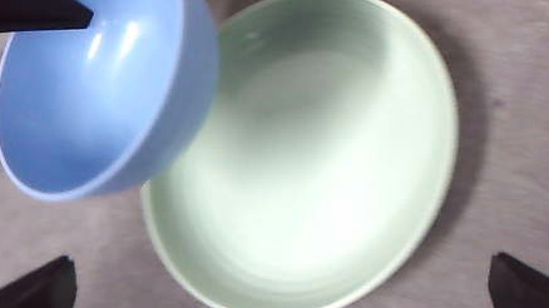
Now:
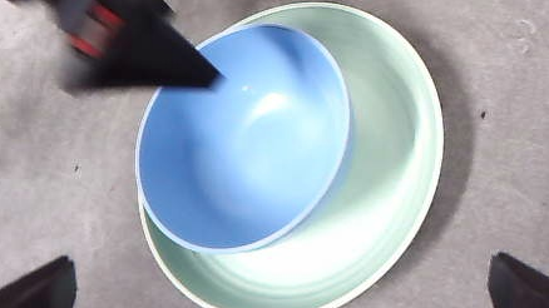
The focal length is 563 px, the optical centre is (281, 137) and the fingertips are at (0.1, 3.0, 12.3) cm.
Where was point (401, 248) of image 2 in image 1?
[411, 245]
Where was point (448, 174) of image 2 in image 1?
[460, 166]
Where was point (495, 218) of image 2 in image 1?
[510, 212]
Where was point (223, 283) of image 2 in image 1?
[229, 279]
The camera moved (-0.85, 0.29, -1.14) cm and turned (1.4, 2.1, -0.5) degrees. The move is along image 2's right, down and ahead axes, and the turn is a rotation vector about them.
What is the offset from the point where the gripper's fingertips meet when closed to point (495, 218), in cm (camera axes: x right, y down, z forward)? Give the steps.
Same point in image 1: (510, 212)
Lens distortion: small
Without the rotation = (510, 212) rotated by (-1.4, -2.1, 0.5) degrees = (486, 227)
Parallax in x = 486 - 495 = -9 px, too small to triangulate
Estimated depth ≈ 29.8 cm
Right of the camera = (x - centre x) * depth / focal length = (495 - 281) * 29.8 / 563 = 11.3 cm
Down from the camera = (y - centre y) * depth / focal length = (218 - 137) * 29.8 / 563 = 4.3 cm
Offset = (right, down, depth) - fingertips = (11.3, 4.3, 29.8) - (0.1, 3.0, 12.3) = (11.2, 1.3, 17.5) cm
If I closed now, would that point be between the fingertips? no
